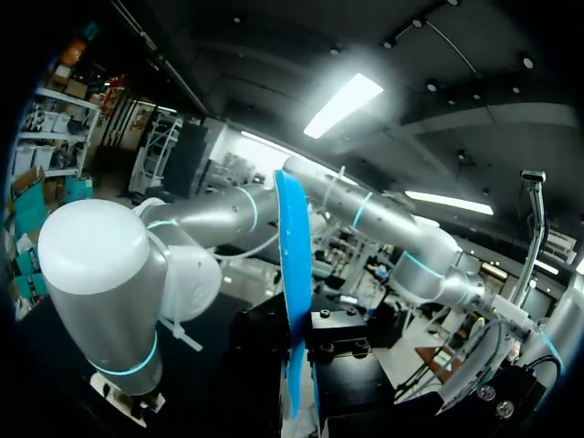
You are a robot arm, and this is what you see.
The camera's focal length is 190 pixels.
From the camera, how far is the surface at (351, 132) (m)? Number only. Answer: 3.52
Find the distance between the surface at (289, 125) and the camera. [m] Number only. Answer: 4.47
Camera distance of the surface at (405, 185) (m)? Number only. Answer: 4.52
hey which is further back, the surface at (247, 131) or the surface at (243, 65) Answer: surface at (247, 131)
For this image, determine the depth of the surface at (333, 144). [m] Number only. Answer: 4.44
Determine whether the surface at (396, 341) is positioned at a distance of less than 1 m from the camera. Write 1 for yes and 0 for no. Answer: 0
